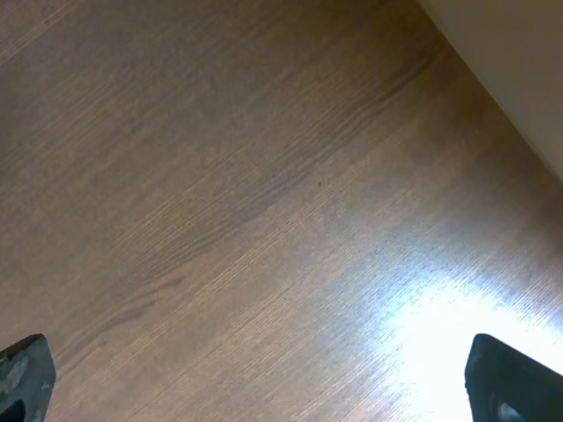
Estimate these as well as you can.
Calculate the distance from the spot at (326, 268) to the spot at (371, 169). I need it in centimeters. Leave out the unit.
11.2

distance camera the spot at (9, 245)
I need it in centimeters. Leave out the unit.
37.2

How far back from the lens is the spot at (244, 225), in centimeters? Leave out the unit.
40.2

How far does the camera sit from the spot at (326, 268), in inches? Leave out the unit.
16.2

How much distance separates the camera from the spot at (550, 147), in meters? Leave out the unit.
0.425

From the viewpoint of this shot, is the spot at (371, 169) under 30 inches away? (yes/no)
Yes

